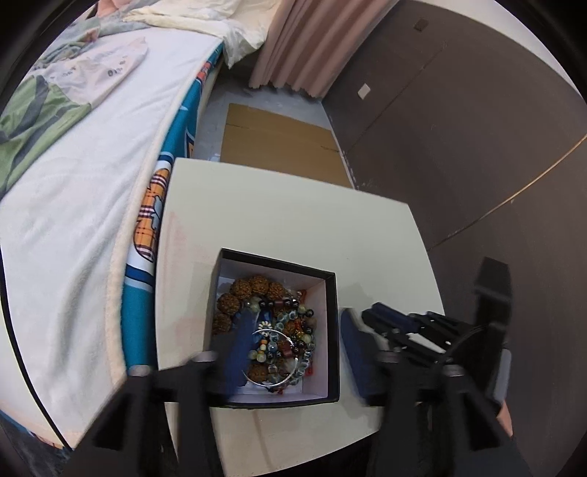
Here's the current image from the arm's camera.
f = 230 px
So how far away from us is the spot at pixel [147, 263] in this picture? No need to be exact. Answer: 19 cm.
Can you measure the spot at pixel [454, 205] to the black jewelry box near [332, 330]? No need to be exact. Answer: Looks like 74 cm.
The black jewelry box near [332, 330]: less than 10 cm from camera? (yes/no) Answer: no
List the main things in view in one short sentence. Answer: In view are a bed with bedding, a pale table, an open box of beaded jewelry, a black device, a curtain, a brown panel on the floor, a dark wall and black gripper fingers.
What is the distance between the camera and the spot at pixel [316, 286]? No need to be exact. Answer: 22 cm.
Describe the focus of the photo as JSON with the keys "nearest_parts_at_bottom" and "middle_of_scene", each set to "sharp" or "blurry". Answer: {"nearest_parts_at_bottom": "blurry", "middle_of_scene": "sharp"}
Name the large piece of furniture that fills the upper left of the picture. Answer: It is a bed with a white sheet.
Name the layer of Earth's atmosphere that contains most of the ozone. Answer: The stratosphere
